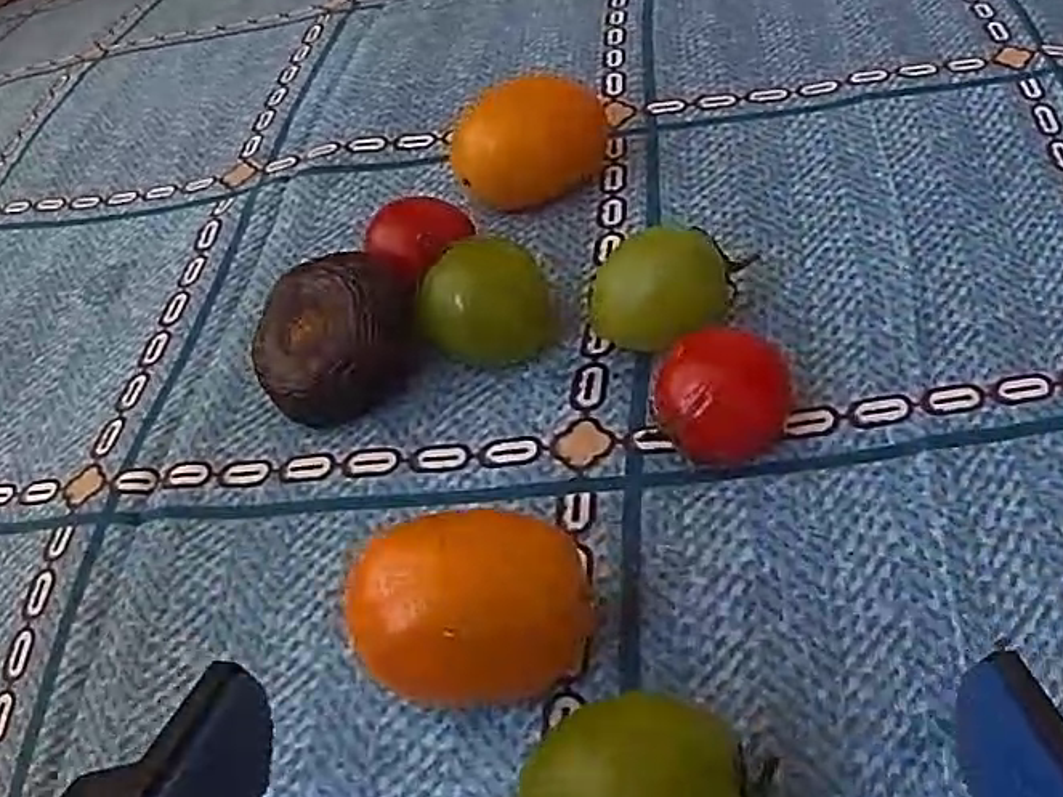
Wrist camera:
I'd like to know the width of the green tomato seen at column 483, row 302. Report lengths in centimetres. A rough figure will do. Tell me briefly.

Probably around 3 cm.

